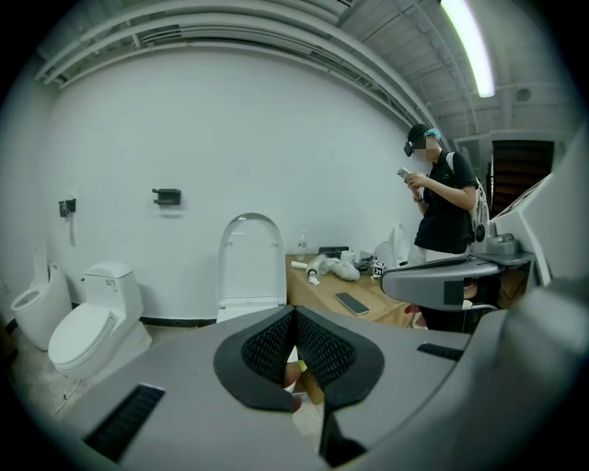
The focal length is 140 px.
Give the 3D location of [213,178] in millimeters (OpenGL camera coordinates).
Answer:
(-540, 385, -814)

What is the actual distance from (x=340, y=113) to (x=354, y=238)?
1281 millimetres

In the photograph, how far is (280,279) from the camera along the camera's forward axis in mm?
771

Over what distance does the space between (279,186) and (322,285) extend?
29.29 inches

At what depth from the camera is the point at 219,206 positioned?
0.861m

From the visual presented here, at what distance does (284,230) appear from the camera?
1.057m

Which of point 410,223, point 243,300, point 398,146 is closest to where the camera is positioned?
point 243,300

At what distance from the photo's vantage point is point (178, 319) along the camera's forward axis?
32.73 inches

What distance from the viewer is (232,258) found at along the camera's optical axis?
2.333 ft

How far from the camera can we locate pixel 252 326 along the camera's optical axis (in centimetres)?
6.9

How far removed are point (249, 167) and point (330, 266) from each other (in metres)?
0.862

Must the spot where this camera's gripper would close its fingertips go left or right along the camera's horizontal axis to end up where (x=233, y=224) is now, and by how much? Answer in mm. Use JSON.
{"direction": "left", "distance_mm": 336}

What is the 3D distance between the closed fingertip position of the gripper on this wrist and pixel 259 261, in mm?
683

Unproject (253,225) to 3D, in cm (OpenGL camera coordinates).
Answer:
(-22.4, 5.8, -75.3)

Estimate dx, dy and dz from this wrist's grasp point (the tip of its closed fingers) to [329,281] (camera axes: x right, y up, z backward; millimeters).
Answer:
(184, -192, -615)

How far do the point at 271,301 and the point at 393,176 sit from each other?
194.9 cm

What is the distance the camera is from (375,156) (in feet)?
4.305

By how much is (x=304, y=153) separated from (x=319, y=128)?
31.5 cm

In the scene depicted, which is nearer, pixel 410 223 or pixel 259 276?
pixel 259 276

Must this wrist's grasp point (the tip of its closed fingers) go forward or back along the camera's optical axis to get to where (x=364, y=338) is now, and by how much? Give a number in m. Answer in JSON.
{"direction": "back", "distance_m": 0.059}

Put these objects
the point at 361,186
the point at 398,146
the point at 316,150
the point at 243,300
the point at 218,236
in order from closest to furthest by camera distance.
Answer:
1. the point at 243,300
2. the point at 218,236
3. the point at 316,150
4. the point at 361,186
5. the point at 398,146

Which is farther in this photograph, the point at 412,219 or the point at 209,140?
the point at 412,219

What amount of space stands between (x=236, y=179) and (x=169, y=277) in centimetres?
85.7

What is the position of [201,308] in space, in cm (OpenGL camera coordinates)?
(-72.3, -56.6, -89.3)

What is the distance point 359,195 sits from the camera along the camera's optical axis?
4.204 ft

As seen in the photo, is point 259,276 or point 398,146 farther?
point 398,146

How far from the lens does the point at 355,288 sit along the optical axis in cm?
65.6
